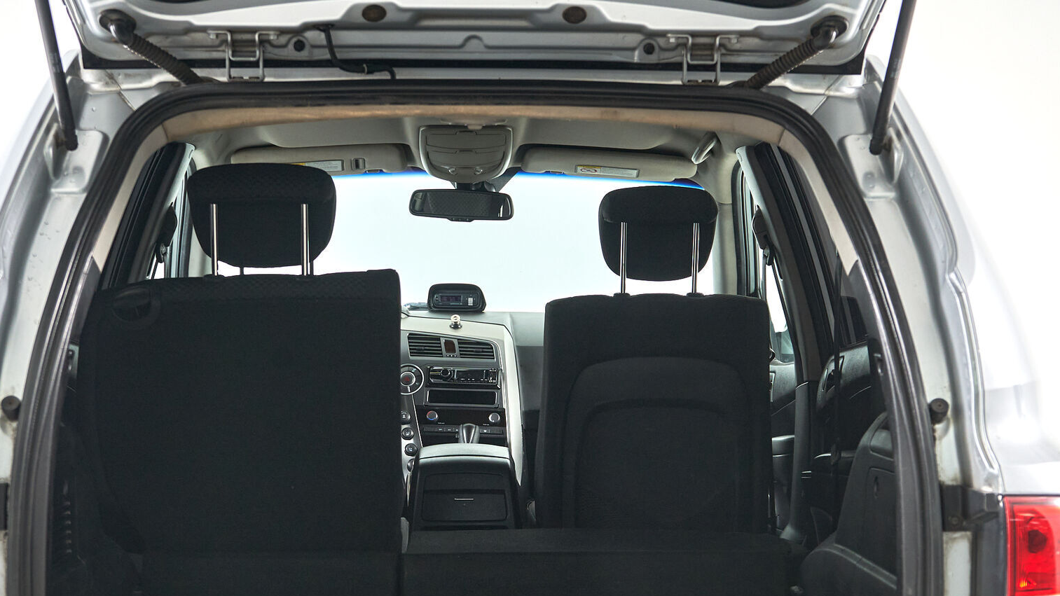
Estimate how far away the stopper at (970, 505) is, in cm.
212.0
